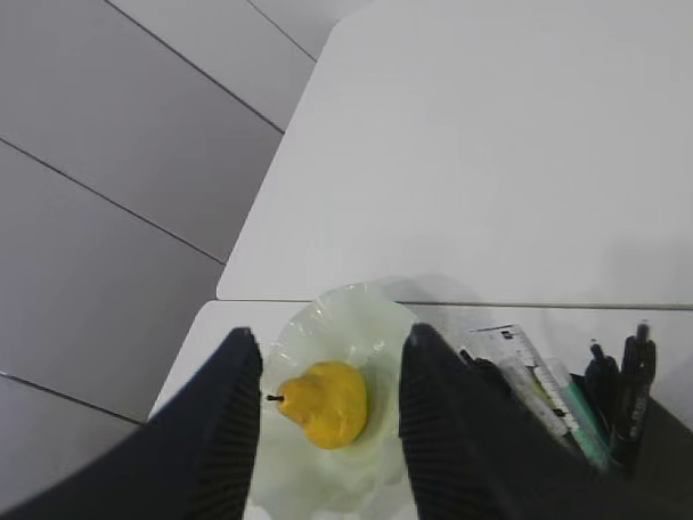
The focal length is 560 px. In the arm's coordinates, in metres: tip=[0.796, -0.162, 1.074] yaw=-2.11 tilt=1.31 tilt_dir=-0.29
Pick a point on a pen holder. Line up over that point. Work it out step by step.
Pen holder: at (630, 428)
Where the gripper would land: below the picture
Gap right in the picture ≈ 0.008 m
Gap up in the picture ≈ 0.041 m
Picture right, in the arm's axes = (cos(yaw), sin(yaw)) = (cos(-2.11), sin(-2.11)) = (-0.513, -0.858)
Picture up, in the arm's axes = (-sin(yaw), cos(yaw)) = (0.858, -0.513)
Move = gap right · picture right + gap up · picture up = 0.008 · (-0.513, -0.858) + 0.041 · (0.858, -0.513) = (0.031, -0.028) m
Target = tip + move = (0.796, -0.162) + (0.031, -0.028) = (0.827, -0.190) m
Distance to move = √(0.031² + (-0.028)²) = 0.042 m
Already lined up (within 0.02 m)? 0.042 ≥ 0.02, so no
